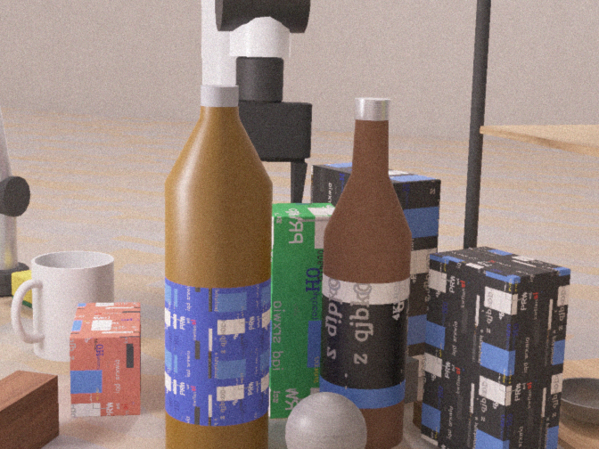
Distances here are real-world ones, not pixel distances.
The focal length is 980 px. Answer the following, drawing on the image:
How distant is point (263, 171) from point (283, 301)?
0.156m

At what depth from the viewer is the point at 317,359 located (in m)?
0.910

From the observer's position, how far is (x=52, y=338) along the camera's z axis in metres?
1.056

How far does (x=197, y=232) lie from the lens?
764mm

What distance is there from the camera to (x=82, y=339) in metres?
0.893

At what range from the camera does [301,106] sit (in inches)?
43.09

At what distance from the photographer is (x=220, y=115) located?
77.3 centimetres

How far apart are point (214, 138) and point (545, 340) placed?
1.030 ft

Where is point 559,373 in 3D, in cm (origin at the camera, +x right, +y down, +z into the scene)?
(21.6, 12.4, 81.5)

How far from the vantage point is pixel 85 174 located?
244.8cm

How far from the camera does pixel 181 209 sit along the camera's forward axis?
2.518 feet

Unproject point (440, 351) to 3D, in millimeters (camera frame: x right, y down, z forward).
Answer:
(122, 110, 845)

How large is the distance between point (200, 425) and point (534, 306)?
28.6 centimetres

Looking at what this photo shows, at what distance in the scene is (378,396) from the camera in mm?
837

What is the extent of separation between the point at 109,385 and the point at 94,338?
48 millimetres

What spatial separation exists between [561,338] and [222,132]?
32.6 centimetres

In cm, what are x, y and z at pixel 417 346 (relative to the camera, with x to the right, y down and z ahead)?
(12.4, 12.7, 102.5)

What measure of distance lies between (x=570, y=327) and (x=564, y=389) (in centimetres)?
29.5
